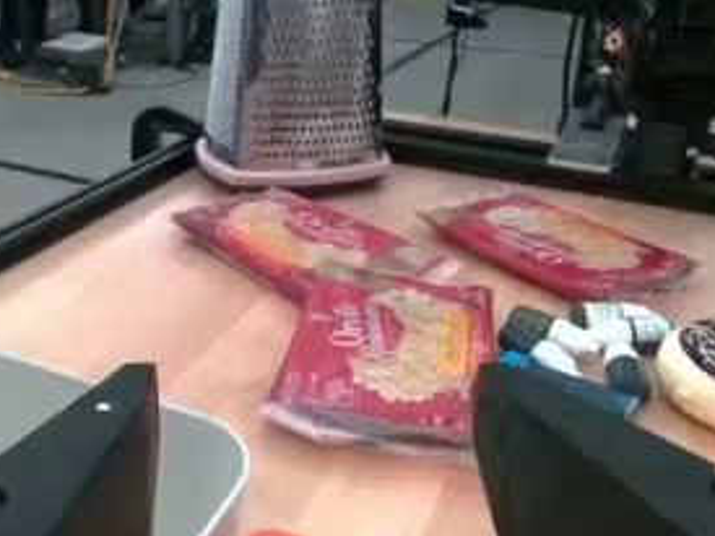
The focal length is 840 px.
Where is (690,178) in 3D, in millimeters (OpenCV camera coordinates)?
(265, -73, 724)

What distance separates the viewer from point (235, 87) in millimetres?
637

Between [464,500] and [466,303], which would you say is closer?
[464,500]

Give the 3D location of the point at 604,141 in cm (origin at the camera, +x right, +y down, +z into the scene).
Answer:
(21.5, -11.3, 78.3)

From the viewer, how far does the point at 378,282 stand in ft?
1.62

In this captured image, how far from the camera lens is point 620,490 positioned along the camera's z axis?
0.08m

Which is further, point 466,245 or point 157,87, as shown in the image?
point 157,87

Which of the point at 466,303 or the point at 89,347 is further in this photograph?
the point at 466,303

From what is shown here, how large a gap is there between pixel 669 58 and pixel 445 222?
0.22 metres

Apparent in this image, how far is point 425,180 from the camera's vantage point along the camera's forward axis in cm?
72.8

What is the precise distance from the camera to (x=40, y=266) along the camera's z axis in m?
0.52

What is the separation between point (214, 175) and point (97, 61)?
13.024 ft

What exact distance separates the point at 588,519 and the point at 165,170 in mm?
631

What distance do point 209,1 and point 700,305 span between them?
469.4cm

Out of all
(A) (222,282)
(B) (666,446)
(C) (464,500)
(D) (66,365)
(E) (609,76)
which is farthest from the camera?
(E) (609,76)

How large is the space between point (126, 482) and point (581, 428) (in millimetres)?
46

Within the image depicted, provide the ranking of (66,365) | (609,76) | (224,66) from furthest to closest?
(609,76)
(224,66)
(66,365)

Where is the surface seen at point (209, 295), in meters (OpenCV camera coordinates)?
(-0.091, 0.016, 0.506)

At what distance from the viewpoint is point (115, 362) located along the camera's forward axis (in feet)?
1.41

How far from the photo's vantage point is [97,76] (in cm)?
426.2

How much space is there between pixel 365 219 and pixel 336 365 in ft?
0.81

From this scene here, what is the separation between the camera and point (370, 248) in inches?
21.77

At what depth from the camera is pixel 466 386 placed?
15.91 inches
